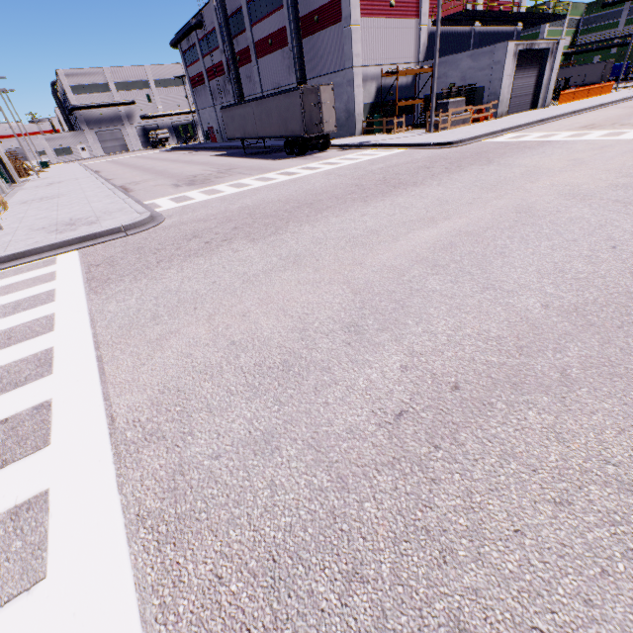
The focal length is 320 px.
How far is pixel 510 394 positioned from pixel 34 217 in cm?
1770

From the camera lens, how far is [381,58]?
87.8 feet

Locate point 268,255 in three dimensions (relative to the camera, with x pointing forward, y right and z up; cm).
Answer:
(696, -106, 134)

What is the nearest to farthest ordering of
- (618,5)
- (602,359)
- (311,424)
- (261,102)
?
(311,424)
(602,359)
(261,102)
(618,5)

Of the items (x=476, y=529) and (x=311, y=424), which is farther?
(x=311, y=424)

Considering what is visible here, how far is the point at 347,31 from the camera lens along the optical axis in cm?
2442

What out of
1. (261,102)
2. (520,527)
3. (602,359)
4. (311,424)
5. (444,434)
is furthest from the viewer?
(261,102)

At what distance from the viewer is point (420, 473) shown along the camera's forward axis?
2.53 metres

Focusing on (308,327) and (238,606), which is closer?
(238,606)

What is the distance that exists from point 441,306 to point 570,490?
8.55ft

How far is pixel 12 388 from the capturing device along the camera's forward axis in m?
4.09

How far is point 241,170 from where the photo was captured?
19.9 meters

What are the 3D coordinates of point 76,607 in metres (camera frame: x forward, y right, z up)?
(2.06, -1.56, -1.90)

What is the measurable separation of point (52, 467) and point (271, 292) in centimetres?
354

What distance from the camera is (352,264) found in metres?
6.04

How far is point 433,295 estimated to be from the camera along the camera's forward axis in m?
4.76

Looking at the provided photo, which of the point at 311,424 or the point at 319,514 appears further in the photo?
the point at 311,424

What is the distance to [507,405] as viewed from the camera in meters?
2.97

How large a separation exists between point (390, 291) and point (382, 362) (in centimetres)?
169

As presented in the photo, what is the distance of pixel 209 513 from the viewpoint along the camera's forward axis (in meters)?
2.46

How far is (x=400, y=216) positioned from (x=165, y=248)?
20.2 feet

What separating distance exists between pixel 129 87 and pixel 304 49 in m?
59.8

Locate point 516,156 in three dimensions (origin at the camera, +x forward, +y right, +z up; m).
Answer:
(12.95, 8.20, 6.54)
